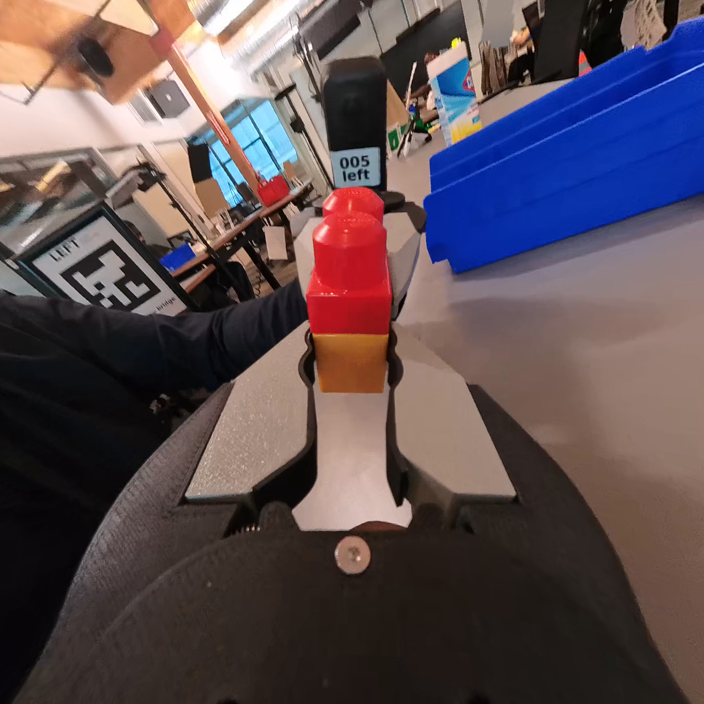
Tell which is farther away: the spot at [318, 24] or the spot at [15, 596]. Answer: spot at [318, 24]
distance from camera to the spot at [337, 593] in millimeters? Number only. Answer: 45
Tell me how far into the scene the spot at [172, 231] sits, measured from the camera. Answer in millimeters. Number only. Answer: 4362
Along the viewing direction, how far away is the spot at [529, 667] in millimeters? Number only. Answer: 39
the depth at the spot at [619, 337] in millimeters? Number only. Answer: 199
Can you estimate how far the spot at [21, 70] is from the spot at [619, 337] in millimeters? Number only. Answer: 5774
